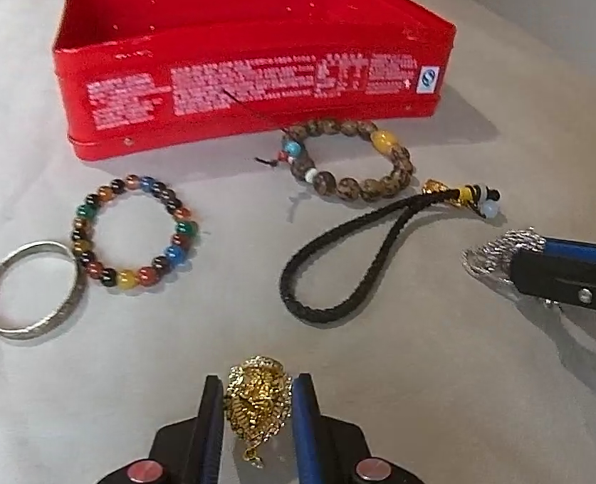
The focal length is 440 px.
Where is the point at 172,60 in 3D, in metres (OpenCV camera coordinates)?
(-0.061, -0.092, 0.200)

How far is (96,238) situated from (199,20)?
11.85 inches

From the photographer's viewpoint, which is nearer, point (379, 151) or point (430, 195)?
point (430, 195)

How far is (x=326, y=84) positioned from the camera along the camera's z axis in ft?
0.805

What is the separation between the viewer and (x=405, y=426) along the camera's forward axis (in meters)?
0.136

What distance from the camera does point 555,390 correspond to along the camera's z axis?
14.9 centimetres

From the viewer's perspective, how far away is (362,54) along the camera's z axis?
0.239 metres

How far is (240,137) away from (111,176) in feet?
0.252

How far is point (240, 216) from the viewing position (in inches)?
7.85

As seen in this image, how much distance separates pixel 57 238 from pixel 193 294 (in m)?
0.074

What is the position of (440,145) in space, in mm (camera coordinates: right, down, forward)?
(91, -62, 264)

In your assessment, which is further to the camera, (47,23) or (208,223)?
(47,23)

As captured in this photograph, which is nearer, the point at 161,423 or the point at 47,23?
the point at 161,423

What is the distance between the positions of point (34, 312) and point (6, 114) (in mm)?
190

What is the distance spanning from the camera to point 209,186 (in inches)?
8.37

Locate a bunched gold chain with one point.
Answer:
(255, 404)

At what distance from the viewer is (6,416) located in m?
0.118

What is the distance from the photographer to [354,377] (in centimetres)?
14.8
